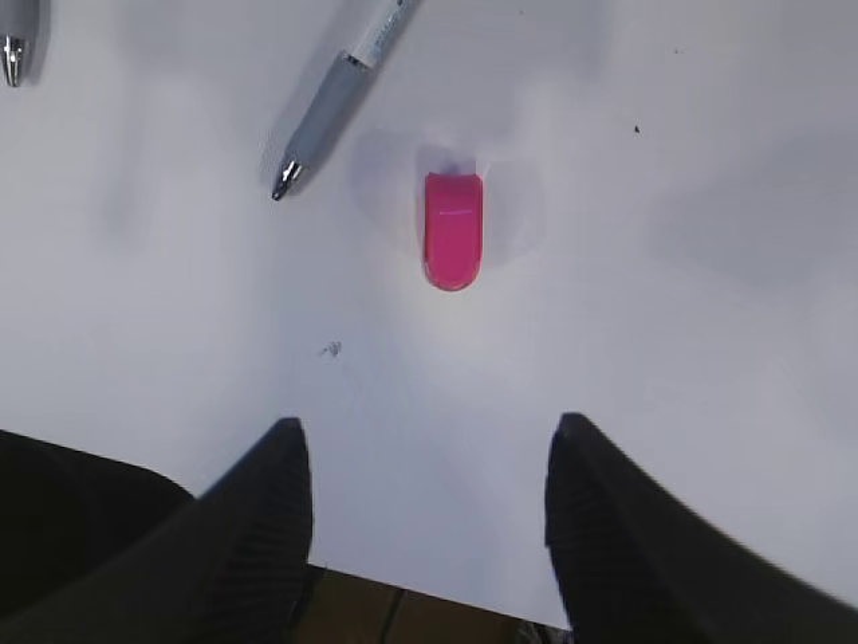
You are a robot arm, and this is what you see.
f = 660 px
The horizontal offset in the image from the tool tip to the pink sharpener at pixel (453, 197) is 0.5 in to the right.
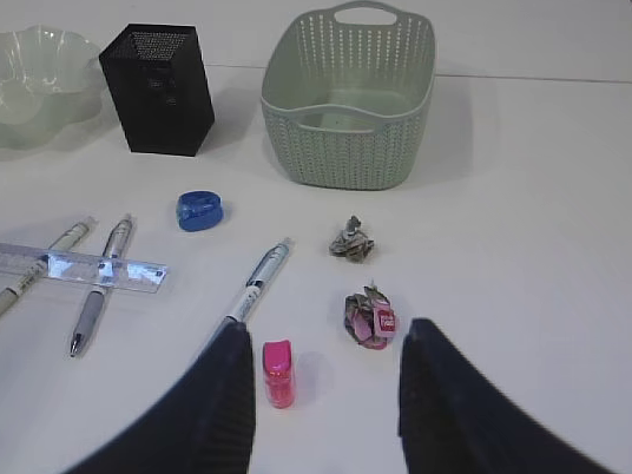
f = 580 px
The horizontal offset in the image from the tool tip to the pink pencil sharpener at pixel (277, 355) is 1.0 in to the left.
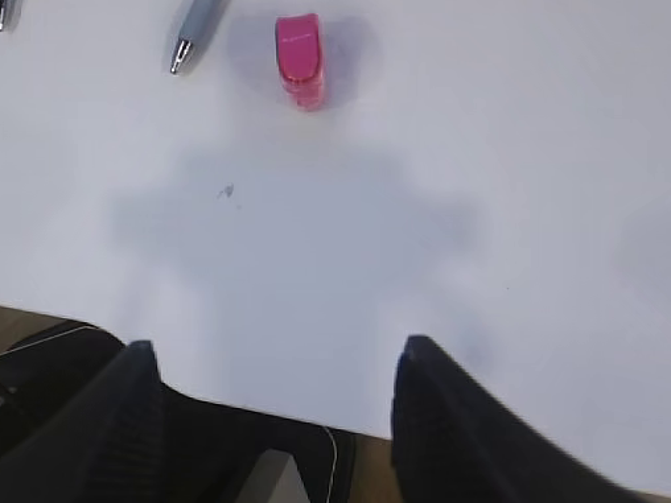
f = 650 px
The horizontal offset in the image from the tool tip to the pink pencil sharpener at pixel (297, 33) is 0.6 in to the right.
